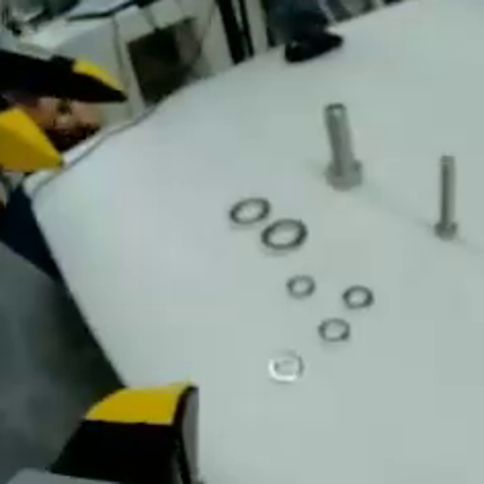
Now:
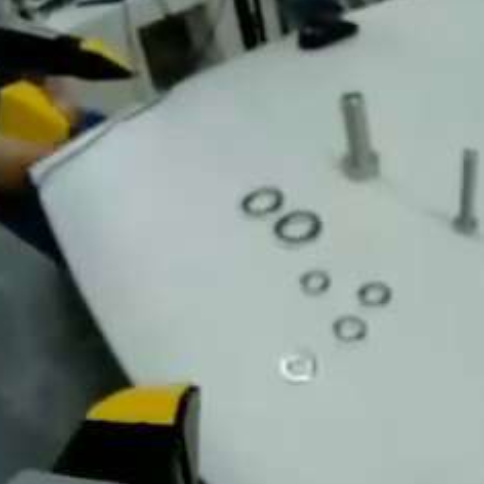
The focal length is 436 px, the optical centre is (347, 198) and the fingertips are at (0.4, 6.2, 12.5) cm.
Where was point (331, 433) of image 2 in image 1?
[319, 432]
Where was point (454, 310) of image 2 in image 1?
[436, 312]
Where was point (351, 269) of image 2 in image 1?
[336, 274]
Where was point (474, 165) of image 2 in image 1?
[452, 170]
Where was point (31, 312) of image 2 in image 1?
[26, 326]
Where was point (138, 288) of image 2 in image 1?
[131, 297]
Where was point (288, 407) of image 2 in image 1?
[277, 409]
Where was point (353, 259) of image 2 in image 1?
[338, 264]
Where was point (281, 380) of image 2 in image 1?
[269, 380]
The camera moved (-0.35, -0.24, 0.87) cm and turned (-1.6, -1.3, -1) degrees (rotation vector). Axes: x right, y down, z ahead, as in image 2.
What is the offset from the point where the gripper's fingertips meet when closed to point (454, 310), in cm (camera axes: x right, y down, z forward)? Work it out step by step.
Same point in image 1: (436, 312)
Lens distortion: small
Without the rotation = (436, 312) rotated by (1.6, 1.3, 1) degrees = (444, 301)
Shift in x = 444 - 454 = -10 px
Pixels from centre = 444 - 347 = 97 px
Depth = (focal length * move right - pixels from centre * move ahead) / shift = (436 * (-0.35) - 97 * 0.87) / (-10) = (-152.6 - 84.39) / (-10) = -236.99 / (-10) = 23.7 cm
Right of the camera ≈ 6.1 cm
Down from the camera ≈ 6.4 cm
From the fingertips = (right, down, depth) - fingertips = (6.1, 6.4, 23.7) - (0.4, 6.2, 12.5) = (5.7, 0.2, 11.2) cm
Between the fingers? no
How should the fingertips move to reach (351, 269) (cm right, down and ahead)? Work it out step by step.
Same point in image 1: (336, 274)
Lens distortion: small
Without the rotation = (336, 274) rotated by (1.6, 1.3, 1) degrees = (345, 261)
Shift in y = 261 - 269 = -8 px, too small to triangulate
Estimated depth ≈ 27.3 cm
Right of the camera = (x - centre x) * depth / focal length = (351 - 347) * 27.3 / 436 = 0.3 cm
Down from the camera = (y - centre y) * depth / focal length = (269 - 198) * 27.3 / 436 = 4.4 cm
From the fingertips = (right, down, depth) - fingertips = (0.3, 4.4, 27.3) - (0.4, 6.2, 12.5) = (-0.1, -1.8, 14.8) cm
Between the fingers? no
